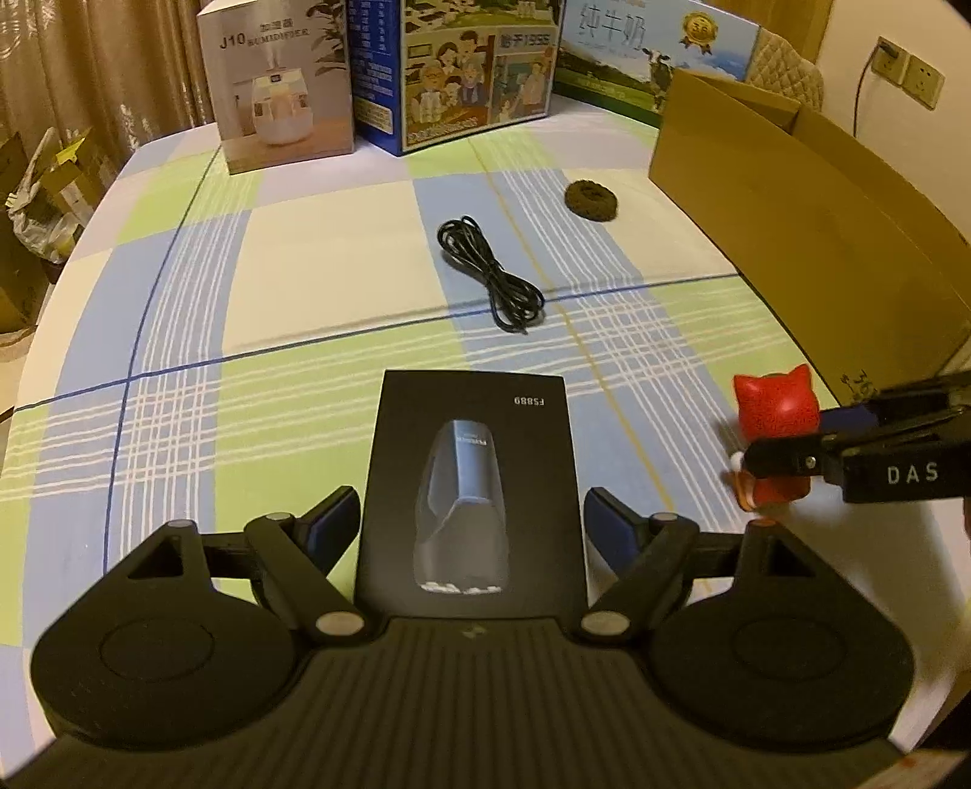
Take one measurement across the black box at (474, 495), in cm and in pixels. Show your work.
Actual span ≈ 6.3 cm
Opposite edges: (366, 490), (577, 500)
Span in the image = √((577 − 366)² + (500 − 490)²) = 211 px
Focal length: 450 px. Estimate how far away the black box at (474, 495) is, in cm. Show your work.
Distance = focal length × actual span / span in the image = 450 × 6.3 / 211 = 13.4 cm
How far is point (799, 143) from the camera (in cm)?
21.7
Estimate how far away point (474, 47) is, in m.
0.348
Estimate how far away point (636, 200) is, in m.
0.376
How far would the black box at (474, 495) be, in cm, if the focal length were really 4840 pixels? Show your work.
Distance = focal length × actual span / span in the image = 4840 × 6.3 / 211 = 144.5 cm
